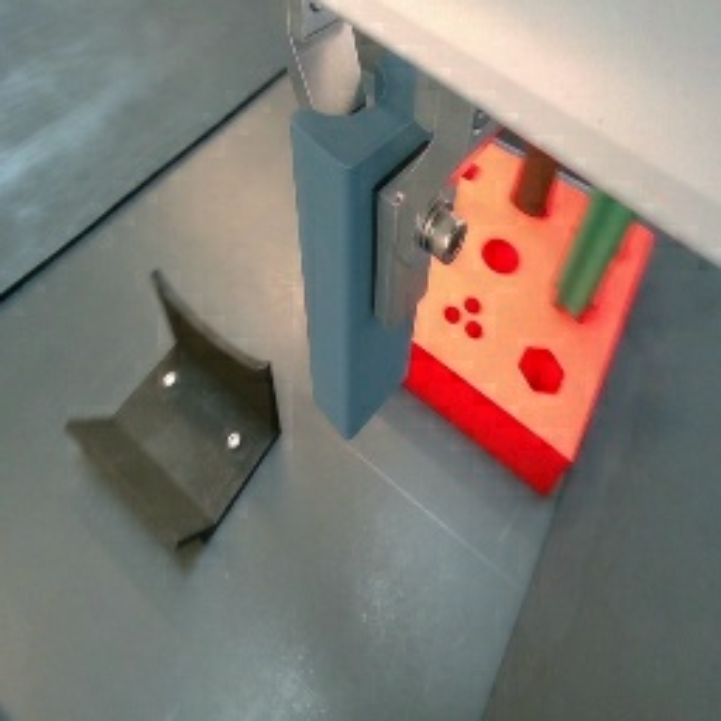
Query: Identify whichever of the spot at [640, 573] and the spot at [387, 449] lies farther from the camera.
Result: The spot at [387, 449].
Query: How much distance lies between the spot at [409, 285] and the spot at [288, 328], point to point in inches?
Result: About 11.4 inches.
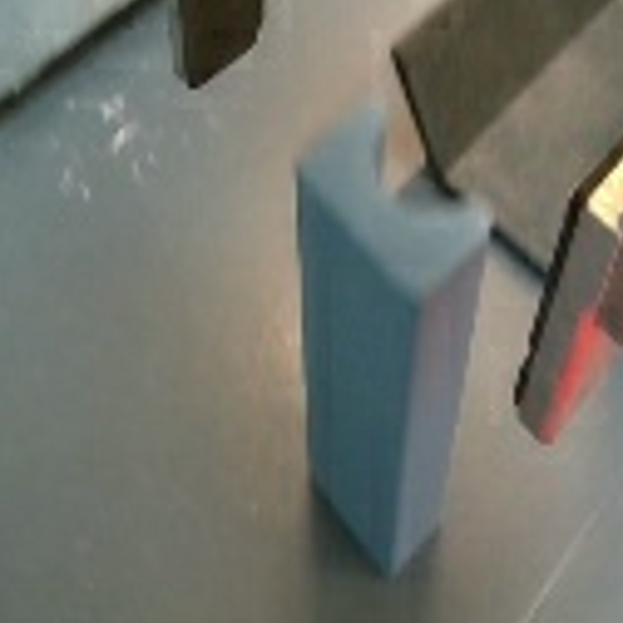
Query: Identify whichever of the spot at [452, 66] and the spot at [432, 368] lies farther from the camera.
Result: The spot at [452, 66].
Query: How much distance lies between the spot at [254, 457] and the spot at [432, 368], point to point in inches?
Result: About 3.7 inches.
